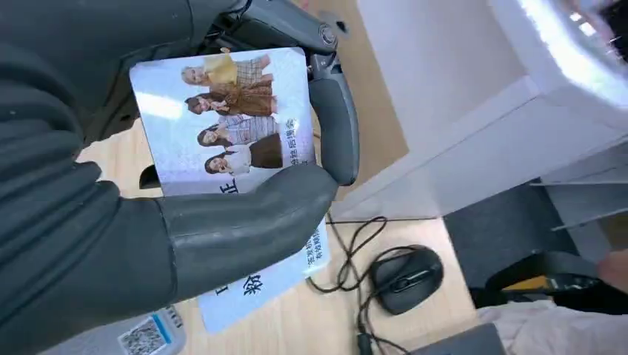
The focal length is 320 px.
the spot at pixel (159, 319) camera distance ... 0.222 metres.
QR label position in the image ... (144, 336)
